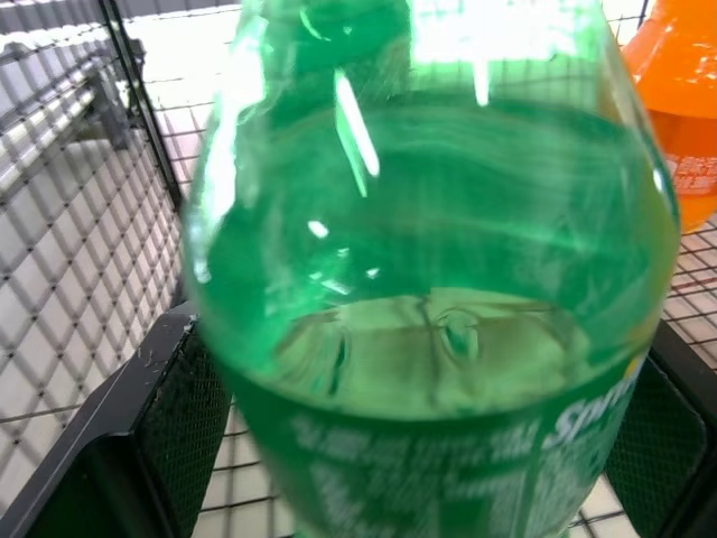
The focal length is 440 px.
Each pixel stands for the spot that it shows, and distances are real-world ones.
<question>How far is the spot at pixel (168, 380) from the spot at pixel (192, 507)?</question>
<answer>Approximately 2.3 centimeters.</answer>
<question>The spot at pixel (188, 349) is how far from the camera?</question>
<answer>7.1 centimeters.</answer>
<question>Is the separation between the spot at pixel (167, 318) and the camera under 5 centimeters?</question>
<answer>No.</answer>
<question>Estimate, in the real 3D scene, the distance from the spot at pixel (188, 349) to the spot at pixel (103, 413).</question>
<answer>1.5 centimeters</answer>
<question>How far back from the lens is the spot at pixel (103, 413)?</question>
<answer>6.0 centimeters, roughly.</answer>
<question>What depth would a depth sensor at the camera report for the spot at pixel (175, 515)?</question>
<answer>The spot at pixel (175, 515) sits about 6.6 centimeters away.</answer>
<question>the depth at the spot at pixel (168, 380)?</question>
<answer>The camera is 6.5 centimeters from the spot at pixel (168, 380).</answer>
